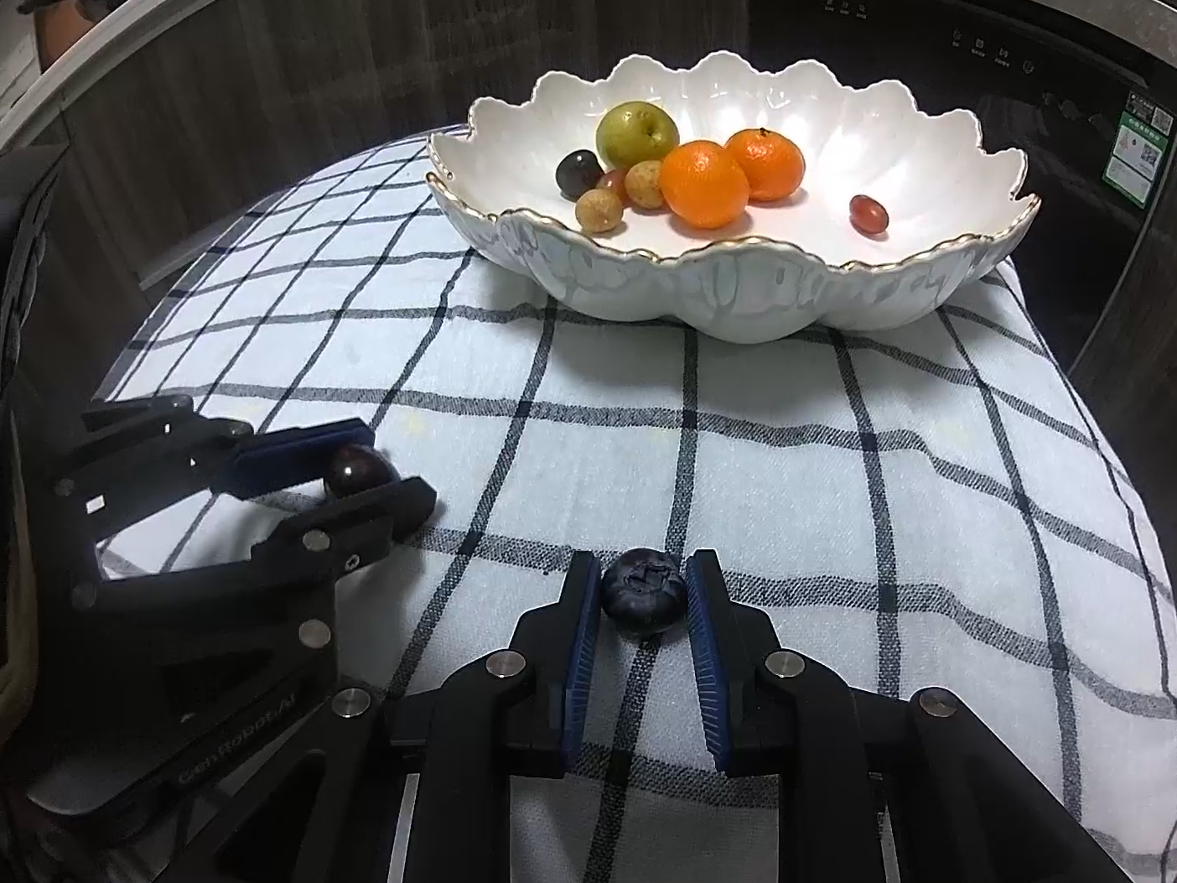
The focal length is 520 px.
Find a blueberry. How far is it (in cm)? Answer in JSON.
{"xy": [641, 589], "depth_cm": 11.5}
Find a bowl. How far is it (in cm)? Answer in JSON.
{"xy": [790, 263], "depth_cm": 11.9}
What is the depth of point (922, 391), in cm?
17.0
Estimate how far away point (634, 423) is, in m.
0.174
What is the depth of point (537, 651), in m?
0.083
